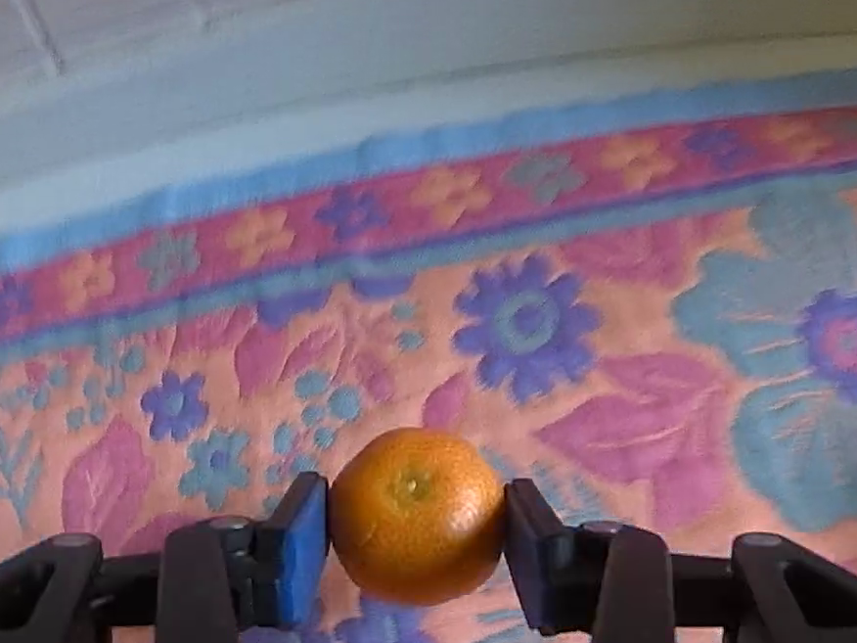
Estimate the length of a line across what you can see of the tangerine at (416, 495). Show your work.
Real size ≈ 3.2 cm
Edges: (416, 428), (416, 604)
Size in the image = 604 - 428 = 176 px
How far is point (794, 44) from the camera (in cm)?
32.3
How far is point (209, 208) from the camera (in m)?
0.29
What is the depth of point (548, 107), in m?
0.31
